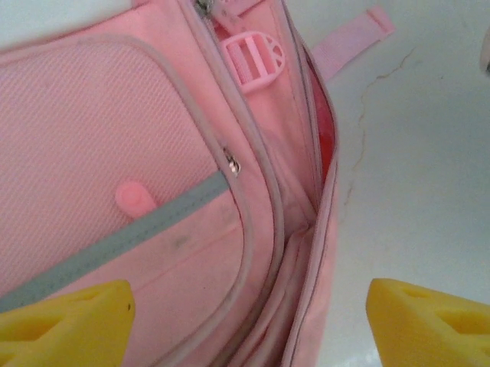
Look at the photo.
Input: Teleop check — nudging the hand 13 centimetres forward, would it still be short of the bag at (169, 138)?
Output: no
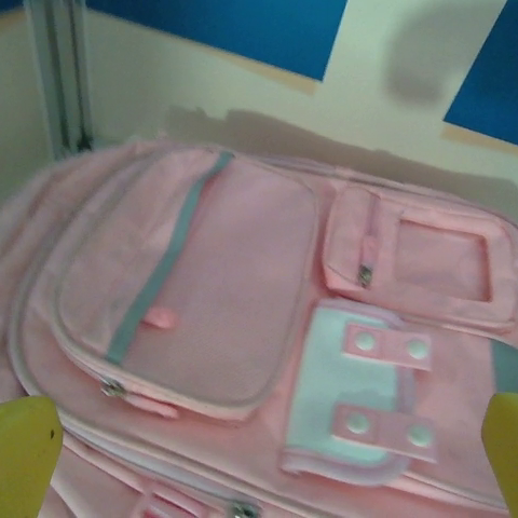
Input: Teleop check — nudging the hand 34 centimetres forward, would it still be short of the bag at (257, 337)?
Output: no
